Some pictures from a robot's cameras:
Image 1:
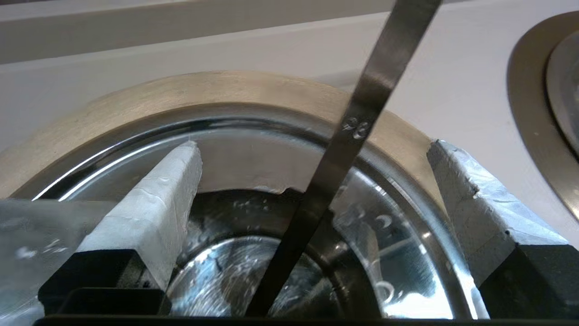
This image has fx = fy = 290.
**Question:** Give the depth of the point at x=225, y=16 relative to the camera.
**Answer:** about 8.3 in

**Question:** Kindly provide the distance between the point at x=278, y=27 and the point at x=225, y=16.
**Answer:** about 1.6 in

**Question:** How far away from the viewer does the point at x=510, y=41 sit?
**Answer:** about 9.4 in

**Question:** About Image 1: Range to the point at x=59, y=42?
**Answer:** about 7.5 in

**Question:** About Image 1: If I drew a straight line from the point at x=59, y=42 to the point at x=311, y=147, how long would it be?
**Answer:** about 7.1 in

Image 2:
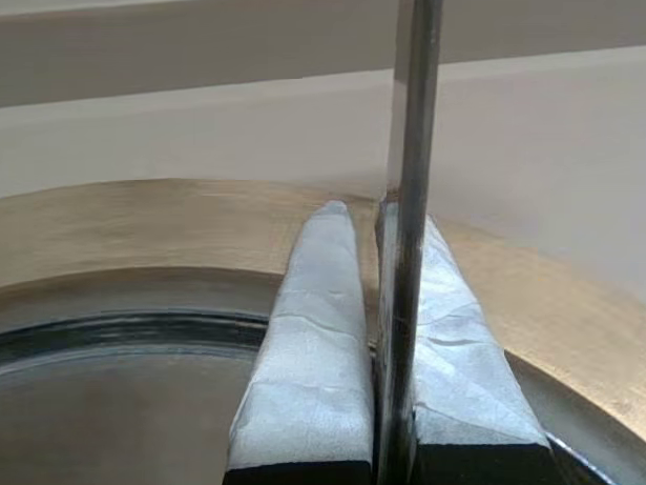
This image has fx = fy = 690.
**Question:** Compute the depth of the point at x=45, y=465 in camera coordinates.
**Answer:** about 4.7 in

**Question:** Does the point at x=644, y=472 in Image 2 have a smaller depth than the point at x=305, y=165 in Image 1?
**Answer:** yep

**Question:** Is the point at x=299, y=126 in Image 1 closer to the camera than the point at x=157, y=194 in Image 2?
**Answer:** nope

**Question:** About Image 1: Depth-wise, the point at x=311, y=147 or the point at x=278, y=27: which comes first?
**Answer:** the point at x=311, y=147

